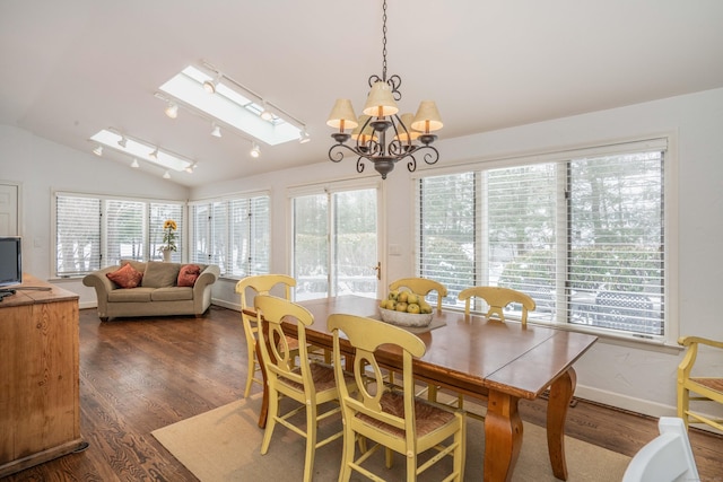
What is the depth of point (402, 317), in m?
2.133
